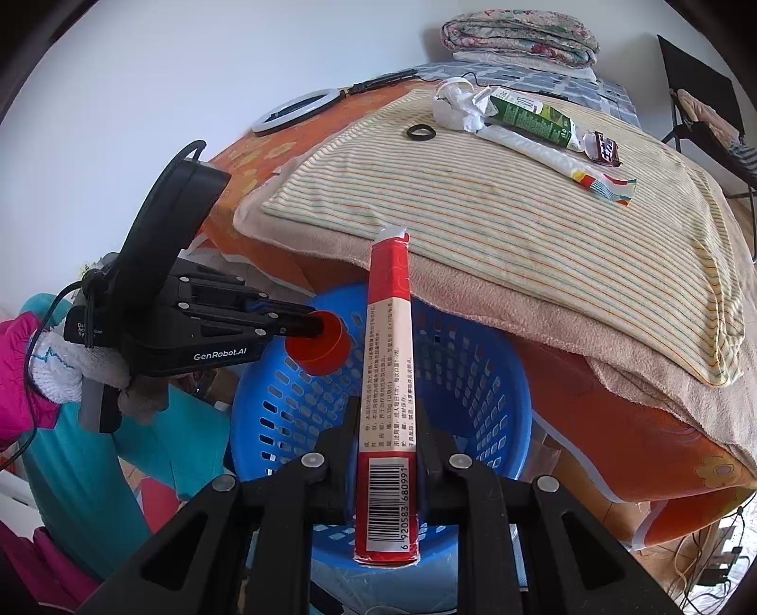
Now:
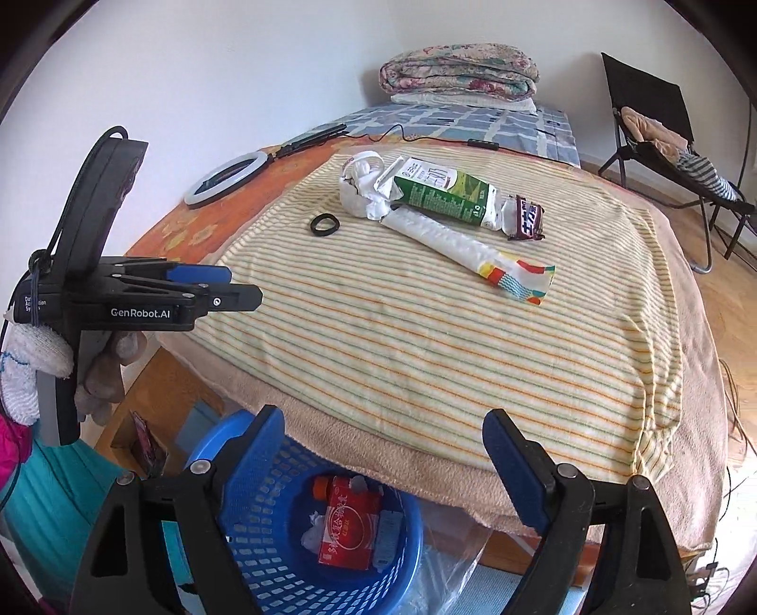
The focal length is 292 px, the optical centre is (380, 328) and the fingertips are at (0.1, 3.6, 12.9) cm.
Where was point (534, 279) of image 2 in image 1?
[619, 188]
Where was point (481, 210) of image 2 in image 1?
[567, 133]
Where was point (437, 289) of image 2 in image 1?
[539, 183]
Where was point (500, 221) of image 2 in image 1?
[583, 146]
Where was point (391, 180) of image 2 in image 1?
[487, 98]
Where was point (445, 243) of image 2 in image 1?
[539, 153]
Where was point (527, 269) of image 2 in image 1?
[612, 181]
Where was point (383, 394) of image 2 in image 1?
[505, 251]
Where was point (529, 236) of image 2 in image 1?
[608, 161]
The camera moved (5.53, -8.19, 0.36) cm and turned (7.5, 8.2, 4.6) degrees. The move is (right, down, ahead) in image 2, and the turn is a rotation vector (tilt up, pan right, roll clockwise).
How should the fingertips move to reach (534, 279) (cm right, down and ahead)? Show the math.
In image 1: (619, 188)
Lens distortion: too large to triangulate
Depth by eye ≈ 22.9 cm
Right of the camera ≈ 13.6 cm
Down from the camera ≈ -4.4 cm
From the fingertips = (right, down, depth) - fingertips = (13.6, -4.4, 22.9) - (0.1, 3.6, 12.9) = (13.5, -8.0, 10.0) cm
If I closed now, would that point be between the fingertips? no
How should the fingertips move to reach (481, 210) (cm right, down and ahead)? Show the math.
In image 1: (567, 133)
Lens distortion: too large to triangulate
Depth by eye ≈ 28.0 cm
Right of the camera ≈ 10.7 cm
Down from the camera ≈ -12.7 cm
From the fingertips = (right, down, depth) - fingertips = (10.7, -12.7, 28.0) - (0.1, 3.6, 12.9) = (10.6, -16.3, 15.1) cm
If I closed now, would that point be between the fingertips? no
